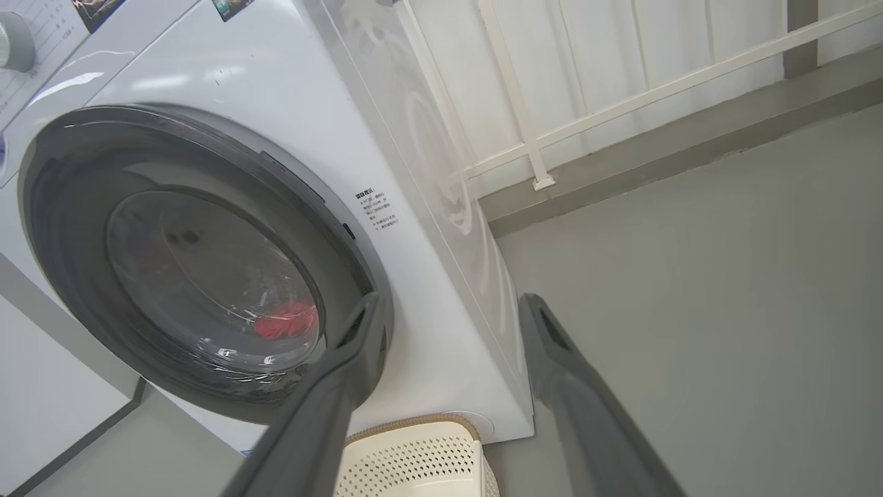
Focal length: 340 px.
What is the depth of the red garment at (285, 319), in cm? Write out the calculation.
Actual span ≈ 5.7 cm
Edge pixels: (280, 305), (291, 337)
Span in pixels = √((291 − 280)² + (337 − 305)²) = 34 px
Depth = focal length × actual span ÷ span in pixels = 340 × 5.7 ÷ 34 = 57.0 cm
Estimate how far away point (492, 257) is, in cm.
75.2
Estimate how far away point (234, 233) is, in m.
0.49
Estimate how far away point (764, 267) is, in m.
0.66
